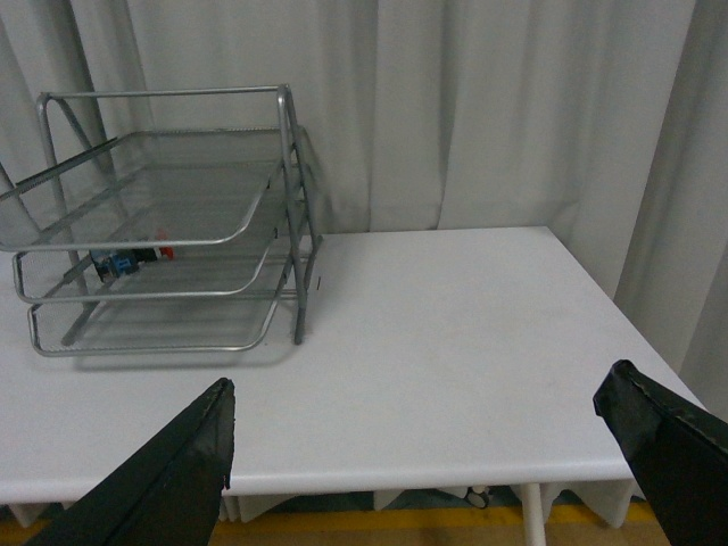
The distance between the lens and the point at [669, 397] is 8.4 centimeters.
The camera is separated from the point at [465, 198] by 74.4 centimeters.
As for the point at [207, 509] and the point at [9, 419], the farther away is the point at [9, 419].
